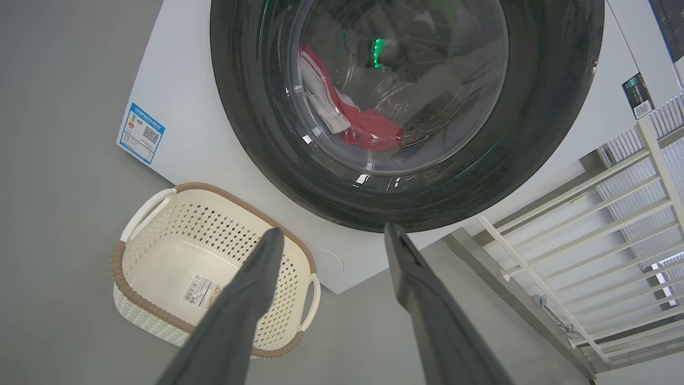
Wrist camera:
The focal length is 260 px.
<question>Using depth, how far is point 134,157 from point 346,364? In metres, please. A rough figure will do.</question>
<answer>0.62 metres</answer>
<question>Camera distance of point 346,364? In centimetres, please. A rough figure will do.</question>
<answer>56 centimetres</answer>
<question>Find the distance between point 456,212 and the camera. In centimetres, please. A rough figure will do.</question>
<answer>40 centimetres</answer>
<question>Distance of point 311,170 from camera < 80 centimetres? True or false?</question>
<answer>True</answer>
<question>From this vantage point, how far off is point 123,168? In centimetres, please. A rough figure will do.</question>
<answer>48 centimetres</answer>
